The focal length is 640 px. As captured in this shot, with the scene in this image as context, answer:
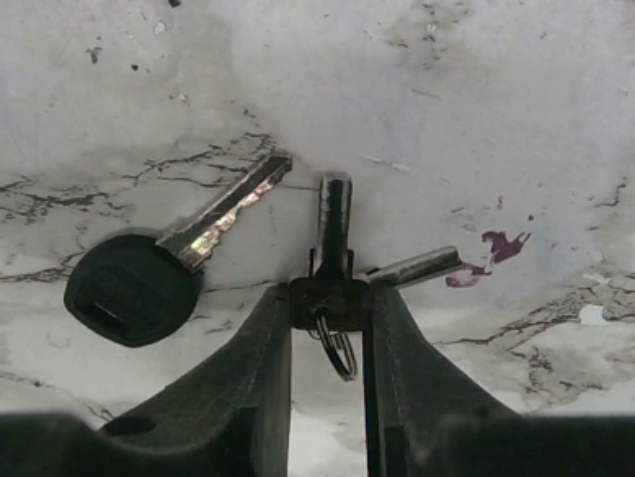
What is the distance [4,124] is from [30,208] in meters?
0.02

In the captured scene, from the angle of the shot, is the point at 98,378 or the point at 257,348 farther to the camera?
the point at 98,378

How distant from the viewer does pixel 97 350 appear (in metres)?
0.17

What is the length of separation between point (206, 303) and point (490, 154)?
75mm

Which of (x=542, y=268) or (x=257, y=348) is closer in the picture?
(x=257, y=348)

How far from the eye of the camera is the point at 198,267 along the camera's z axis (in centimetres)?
14.5

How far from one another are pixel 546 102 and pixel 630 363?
84 mm

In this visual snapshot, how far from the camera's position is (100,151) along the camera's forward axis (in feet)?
0.43

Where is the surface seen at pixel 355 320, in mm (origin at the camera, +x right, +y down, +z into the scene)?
(9, 19, 147)

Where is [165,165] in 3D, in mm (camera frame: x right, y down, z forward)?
(-31, -15, 133)

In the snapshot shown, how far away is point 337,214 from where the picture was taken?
136 millimetres

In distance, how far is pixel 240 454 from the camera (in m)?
0.07

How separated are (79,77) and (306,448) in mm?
121

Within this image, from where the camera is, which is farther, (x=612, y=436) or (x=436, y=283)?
(x=436, y=283)

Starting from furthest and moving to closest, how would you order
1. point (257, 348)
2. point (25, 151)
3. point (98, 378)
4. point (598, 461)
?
point (98, 378) > point (25, 151) > point (257, 348) > point (598, 461)

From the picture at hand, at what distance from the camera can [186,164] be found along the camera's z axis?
0.13 meters

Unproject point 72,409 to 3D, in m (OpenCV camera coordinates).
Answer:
(-0.067, 0.047, 0.181)

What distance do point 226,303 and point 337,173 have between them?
45mm

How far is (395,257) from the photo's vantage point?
0.15 m

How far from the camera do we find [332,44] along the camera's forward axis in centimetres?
11.6

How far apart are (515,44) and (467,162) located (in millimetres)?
26

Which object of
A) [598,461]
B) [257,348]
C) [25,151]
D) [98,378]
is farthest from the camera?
[98,378]

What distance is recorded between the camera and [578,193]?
13.3 centimetres
